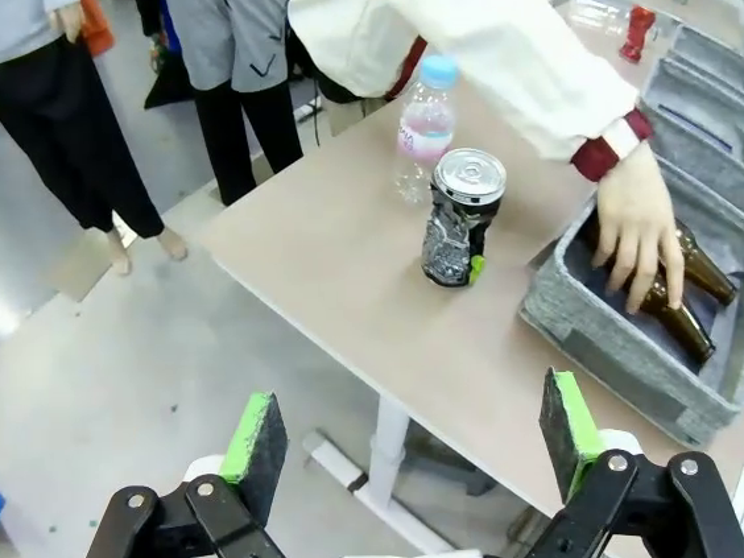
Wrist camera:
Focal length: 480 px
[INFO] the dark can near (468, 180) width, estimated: 0.05 meters
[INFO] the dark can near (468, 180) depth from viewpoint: 0.35 meters
